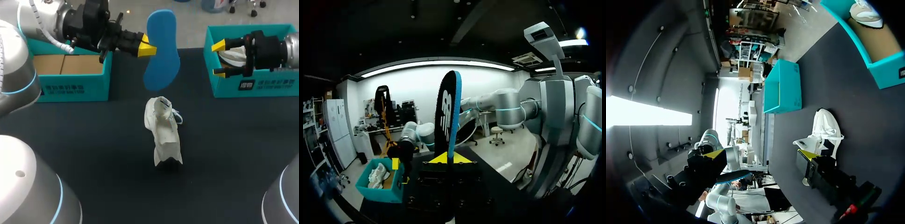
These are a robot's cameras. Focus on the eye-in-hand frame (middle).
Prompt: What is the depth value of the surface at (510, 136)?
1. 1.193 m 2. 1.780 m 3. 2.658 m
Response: 3. 2.658 m

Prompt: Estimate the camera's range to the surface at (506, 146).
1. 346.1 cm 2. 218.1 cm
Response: 2. 218.1 cm

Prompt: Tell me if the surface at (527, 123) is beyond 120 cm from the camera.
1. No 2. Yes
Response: 1. No

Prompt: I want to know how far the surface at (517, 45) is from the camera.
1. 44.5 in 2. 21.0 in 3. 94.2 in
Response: 3. 94.2 in

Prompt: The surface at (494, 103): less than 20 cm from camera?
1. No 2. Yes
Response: 1. No

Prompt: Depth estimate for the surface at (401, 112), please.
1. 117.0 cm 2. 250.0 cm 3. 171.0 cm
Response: 2. 250.0 cm

